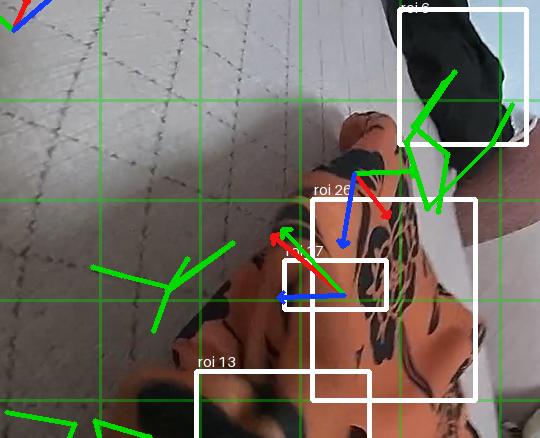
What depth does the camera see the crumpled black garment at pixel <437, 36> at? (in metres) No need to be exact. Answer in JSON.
{"value_m": 0.48}

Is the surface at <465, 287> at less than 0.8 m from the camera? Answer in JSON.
{"value": true}

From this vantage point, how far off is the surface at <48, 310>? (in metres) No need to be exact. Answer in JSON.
{"value_m": 0.10}

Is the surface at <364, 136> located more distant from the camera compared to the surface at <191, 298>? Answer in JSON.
{"value": true}

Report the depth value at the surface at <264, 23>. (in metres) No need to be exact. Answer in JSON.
{"value_m": 0.23}

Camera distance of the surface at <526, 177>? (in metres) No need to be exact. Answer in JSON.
{"value_m": 0.56}

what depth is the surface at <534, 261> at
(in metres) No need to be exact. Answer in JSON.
{"value_m": 0.58}

